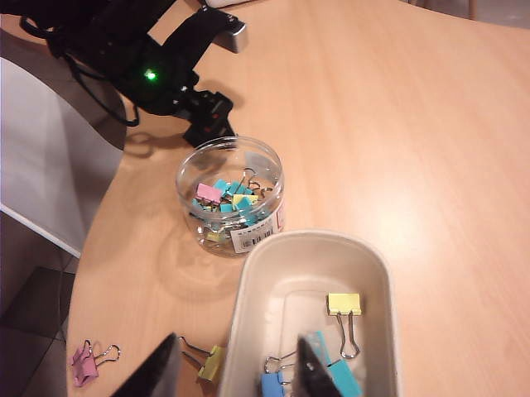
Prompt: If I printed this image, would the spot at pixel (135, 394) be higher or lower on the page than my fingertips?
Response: lower

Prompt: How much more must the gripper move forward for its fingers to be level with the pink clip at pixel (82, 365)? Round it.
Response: approx. 12cm

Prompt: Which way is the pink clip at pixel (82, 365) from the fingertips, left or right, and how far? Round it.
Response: left by 14cm

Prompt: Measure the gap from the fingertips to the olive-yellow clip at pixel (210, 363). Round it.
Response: approx. 22cm

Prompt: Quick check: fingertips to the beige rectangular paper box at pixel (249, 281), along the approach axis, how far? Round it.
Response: approx. 15cm

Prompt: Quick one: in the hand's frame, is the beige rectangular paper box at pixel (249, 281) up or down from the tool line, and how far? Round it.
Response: down by 12cm

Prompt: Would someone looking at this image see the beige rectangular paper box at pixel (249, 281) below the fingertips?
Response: no

